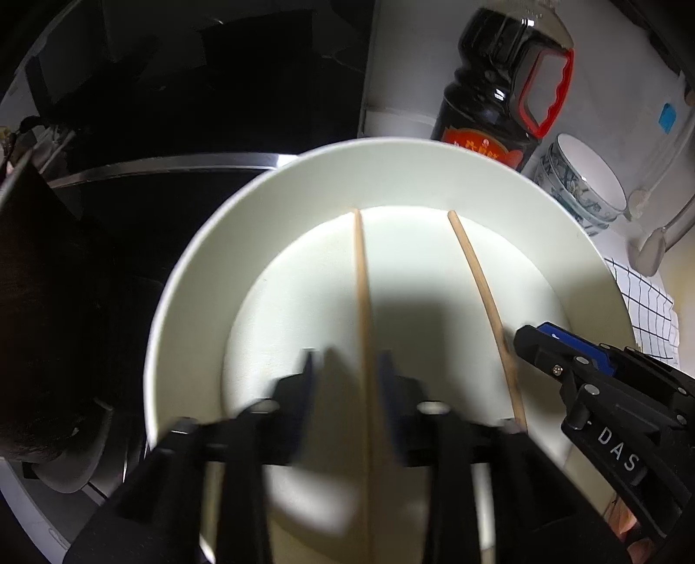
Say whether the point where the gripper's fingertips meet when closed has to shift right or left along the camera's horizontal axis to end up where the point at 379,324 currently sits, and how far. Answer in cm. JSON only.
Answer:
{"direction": "right", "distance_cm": 1.9}

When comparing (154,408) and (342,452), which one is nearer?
(154,408)

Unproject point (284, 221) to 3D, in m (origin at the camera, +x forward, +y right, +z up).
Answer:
(0.158, -0.039, 0.043)

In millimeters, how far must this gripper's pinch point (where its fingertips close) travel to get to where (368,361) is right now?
21

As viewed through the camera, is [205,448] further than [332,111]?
No

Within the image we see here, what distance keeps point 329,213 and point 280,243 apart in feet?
0.13

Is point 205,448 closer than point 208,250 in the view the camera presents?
Yes

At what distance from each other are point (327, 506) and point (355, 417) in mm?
56

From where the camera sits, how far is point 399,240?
0.18 meters

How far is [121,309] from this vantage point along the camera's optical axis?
16.4 cm

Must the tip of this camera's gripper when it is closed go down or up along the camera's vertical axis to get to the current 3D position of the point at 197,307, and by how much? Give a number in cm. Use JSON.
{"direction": "up", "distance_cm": 2.6}

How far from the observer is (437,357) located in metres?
0.15

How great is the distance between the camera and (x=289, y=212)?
155 millimetres

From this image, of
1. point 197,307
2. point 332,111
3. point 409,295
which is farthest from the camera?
point 332,111

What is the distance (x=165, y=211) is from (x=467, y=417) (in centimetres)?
31.3

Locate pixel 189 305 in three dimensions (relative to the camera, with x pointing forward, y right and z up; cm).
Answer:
(10.7, -7.3, -0.7)

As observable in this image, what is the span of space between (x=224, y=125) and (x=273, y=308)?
206 millimetres

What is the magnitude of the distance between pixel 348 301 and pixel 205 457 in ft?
0.39

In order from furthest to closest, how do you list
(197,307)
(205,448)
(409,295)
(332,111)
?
(332,111), (409,295), (197,307), (205,448)

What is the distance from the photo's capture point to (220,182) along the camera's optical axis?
237 mm

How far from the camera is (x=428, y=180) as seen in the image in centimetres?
17.9

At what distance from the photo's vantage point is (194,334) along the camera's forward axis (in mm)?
113

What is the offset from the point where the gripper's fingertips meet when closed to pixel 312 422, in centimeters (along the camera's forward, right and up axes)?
(0.0, -1.9, -3.6)

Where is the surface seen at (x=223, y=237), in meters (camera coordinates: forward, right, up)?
(0.121, -0.062, 0.026)

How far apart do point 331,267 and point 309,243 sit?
0.91 inches

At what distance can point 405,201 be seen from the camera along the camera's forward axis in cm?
19.2

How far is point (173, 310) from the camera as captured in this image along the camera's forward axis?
9.7 centimetres
